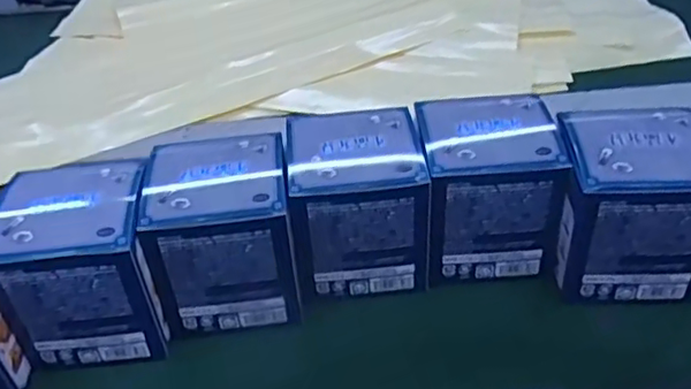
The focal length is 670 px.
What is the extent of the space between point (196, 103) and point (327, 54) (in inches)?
5.17

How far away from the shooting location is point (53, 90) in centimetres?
65.1

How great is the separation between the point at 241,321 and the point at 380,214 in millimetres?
109

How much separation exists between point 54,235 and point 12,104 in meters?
0.338

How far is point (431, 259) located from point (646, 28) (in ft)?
1.235

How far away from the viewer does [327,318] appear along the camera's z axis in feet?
1.429

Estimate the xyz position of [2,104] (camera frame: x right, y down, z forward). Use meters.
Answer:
(-0.325, -0.086, 0.634)

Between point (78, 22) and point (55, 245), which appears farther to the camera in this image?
point (78, 22)

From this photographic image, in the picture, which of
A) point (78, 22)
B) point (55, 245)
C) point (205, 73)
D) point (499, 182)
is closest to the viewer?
point (55, 245)

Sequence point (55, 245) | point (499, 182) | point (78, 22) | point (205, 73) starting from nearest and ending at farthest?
1. point (55, 245)
2. point (499, 182)
3. point (205, 73)
4. point (78, 22)

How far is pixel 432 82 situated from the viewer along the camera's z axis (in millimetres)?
593

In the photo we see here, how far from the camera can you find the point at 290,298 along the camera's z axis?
40.2cm

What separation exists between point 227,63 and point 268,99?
0.073 m

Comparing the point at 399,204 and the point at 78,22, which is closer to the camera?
the point at 399,204

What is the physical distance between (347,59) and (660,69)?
11.05 inches

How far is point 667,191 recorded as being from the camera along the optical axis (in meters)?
0.355

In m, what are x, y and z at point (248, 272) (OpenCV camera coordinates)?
(-0.056, 0.044, 0.383)

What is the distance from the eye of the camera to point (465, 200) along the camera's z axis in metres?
0.392

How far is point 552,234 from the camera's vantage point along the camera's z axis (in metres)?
0.411

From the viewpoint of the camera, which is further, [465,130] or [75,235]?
[465,130]

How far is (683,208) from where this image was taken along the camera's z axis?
0.363 metres

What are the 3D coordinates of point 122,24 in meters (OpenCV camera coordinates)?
(-0.238, -0.181, 0.714)

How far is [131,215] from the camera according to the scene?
36.1 cm
